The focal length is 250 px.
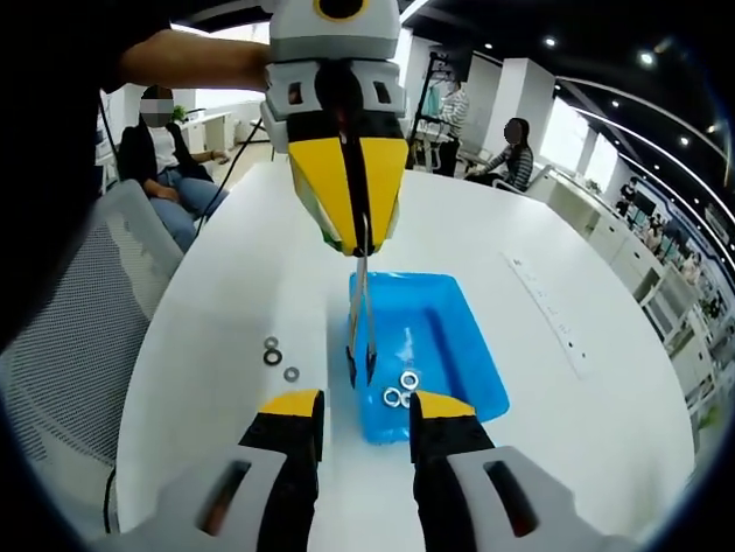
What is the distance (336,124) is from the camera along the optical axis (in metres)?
0.092

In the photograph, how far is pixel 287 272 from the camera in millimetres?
320

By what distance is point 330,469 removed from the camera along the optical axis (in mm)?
153

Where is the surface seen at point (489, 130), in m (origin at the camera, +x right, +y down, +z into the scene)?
(2.082, -2.521, 3.310)

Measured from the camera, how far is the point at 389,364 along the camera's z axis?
237 millimetres

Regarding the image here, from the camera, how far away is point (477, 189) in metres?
0.756

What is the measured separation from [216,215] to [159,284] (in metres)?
0.189

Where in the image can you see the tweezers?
[355,312]

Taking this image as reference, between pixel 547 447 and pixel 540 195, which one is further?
pixel 540 195

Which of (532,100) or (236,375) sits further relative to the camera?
(532,100)

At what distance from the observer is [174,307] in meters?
0.240

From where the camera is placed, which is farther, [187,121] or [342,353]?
[187,121]

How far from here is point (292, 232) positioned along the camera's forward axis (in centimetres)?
39.2

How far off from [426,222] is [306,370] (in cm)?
37.9

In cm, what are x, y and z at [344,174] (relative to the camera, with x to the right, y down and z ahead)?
(-0.8, -3.8, 8.6)

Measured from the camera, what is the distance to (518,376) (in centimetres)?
23.9

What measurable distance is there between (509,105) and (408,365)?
444.3 cm

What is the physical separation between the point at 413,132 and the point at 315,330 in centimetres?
190.7
